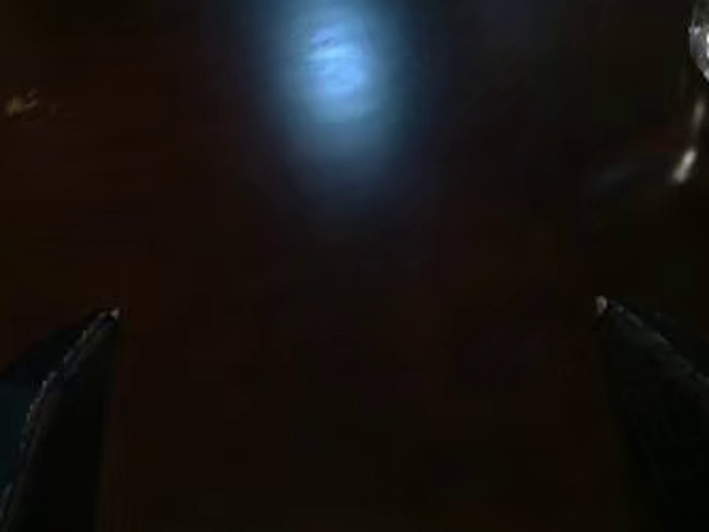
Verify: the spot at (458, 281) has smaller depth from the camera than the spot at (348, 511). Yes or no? no
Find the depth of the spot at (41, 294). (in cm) 22 centimeters
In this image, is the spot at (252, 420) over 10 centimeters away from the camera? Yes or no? yes
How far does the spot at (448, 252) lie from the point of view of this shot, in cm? 21 centimeters
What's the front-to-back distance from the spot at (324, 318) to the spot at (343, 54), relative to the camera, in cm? 8 centimeters
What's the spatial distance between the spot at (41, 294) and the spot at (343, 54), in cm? 13 centimeters
